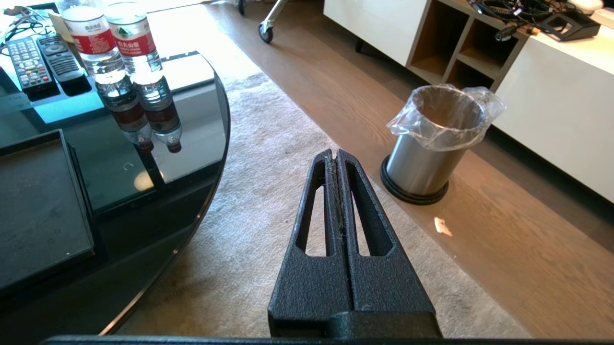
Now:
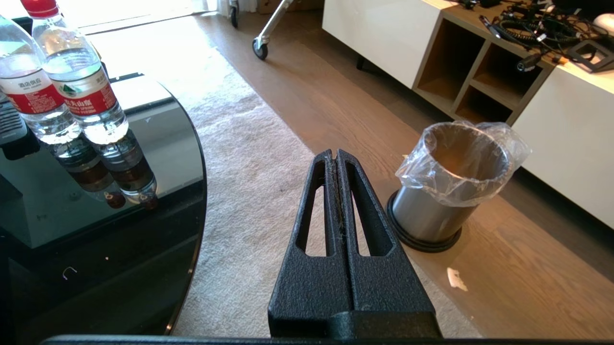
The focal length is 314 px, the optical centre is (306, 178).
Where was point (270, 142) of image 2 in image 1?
[276, 113]
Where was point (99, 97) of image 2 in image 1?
[145, 41]
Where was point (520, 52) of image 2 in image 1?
[499, 25]
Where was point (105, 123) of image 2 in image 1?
[149, 62]
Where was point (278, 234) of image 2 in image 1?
[284, 187]
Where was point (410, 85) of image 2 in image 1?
[404, 63]
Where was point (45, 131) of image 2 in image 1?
[98, 71]
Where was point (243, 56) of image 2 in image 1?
[250, 40]
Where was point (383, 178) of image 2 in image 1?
[379, 143]
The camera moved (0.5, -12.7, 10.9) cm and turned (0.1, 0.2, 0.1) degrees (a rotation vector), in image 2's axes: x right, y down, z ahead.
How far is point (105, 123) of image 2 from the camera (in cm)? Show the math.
In image 1: (149, 62)
Lens distortion: small
Corrected for the turn = (149, 62) rotated by (-0.1, -0.2, -0.1) degrees = (148, 63)
Disparity in y = 63 − 123 = -60 px
Pixels from centre = 63 − 178 = -115 px
Depth = (focal length × move down − pixels from centre × move ahead) / disparity = (314 × (-12.7) − (-115) × 10.9) / (-60) = (-3987.8 − (-1253.5)) / (-60) = -2734.3 / (-60) = 45.6 cm
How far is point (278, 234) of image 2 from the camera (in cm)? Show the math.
In image 1: (284, 187)
Lens distortion: small
Corrected for the turn = (284, 187) rotated by (-0.1, -0.2, -0.1) degrees = (283, 188)
Disparity in y = 188 − 234 = -46 px
Pixels from centre = 188 − 178 = 10 px
Depth = (focal length × move down − pixels from centre × move ahead) / disparity = (314 × (-12.7) − 10 × 10.9) / (-46) = (-3987.8 − 109) / (-46) = -4096.8 / (-46) = 89.1 cm
